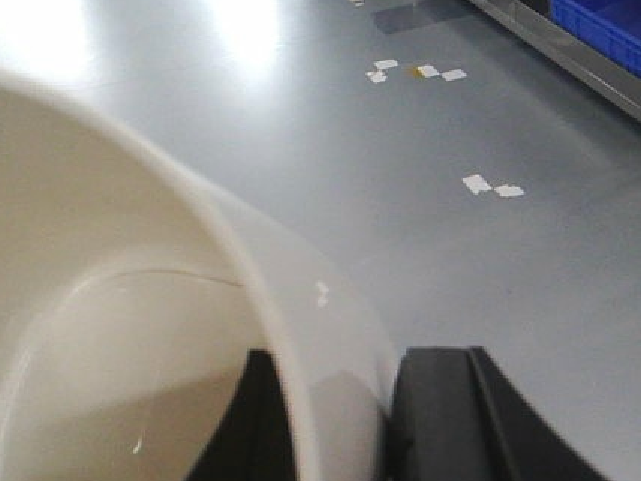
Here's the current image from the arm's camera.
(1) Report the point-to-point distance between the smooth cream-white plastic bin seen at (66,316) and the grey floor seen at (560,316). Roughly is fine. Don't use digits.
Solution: one hundred thirty-two centimetres
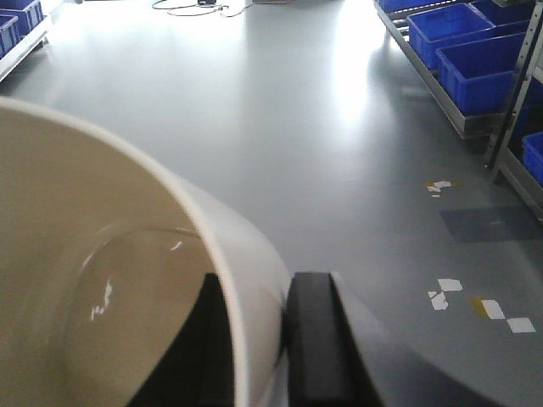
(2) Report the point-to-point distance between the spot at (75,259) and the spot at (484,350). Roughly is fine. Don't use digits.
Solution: one hundred twenty-four centimetres
